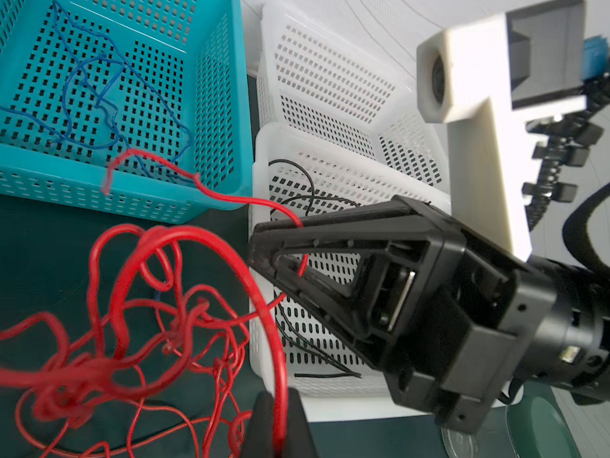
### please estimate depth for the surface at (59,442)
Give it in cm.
20.1 cm

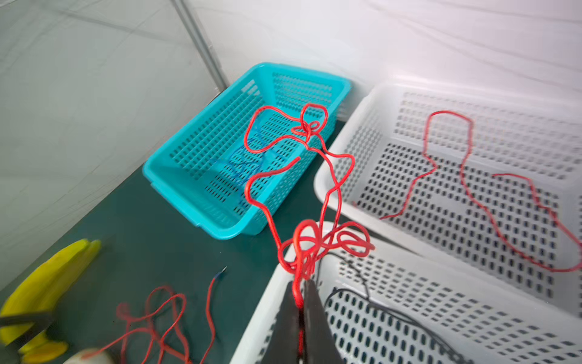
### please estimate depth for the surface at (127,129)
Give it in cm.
52.8 cm

